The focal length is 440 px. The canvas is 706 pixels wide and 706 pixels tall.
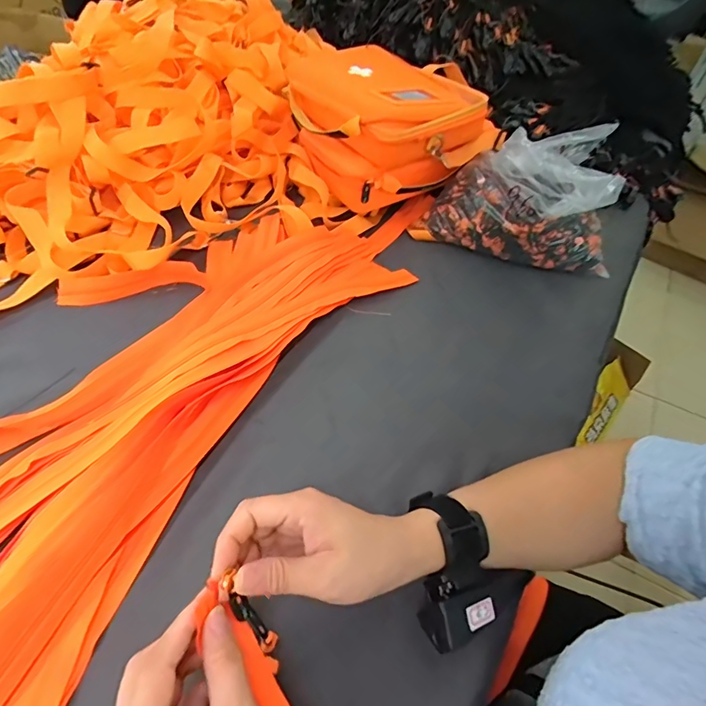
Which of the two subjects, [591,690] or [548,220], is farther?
[548,220]

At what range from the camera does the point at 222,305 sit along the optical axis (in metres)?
0.525

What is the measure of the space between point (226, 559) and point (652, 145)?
3.397ft

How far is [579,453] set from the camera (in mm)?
390

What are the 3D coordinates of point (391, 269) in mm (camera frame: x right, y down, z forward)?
(52, -115, 609)

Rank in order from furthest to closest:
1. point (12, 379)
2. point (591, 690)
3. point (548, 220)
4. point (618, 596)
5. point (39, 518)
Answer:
point (618, 596), point (548, 220), point (12, 379), point (39, 518), point (591, 690)

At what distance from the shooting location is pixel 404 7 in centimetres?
65.2

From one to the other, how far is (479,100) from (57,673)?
0.705 m

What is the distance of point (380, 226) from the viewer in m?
0.649

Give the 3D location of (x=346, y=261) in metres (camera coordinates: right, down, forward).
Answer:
(-0.009, -0.121, 0.588)

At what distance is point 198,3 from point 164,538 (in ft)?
2.757

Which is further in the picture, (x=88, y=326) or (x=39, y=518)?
(x=88, y=326)

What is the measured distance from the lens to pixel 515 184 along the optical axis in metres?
0.532

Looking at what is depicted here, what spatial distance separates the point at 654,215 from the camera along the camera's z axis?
2.489 ft

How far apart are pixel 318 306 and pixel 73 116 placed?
39.5cm

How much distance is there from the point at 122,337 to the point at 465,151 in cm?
50.3

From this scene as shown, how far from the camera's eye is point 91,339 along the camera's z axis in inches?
20.19

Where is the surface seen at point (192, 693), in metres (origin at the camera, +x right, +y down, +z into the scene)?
(-0.099, 0.210, 0.273)

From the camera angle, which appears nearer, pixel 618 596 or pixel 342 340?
pixel 342 340

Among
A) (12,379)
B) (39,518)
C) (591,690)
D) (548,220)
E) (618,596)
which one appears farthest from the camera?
(618,596)

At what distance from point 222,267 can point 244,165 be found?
0.584ft

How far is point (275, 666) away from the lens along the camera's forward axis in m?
0.321

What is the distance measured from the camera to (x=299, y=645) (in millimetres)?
332
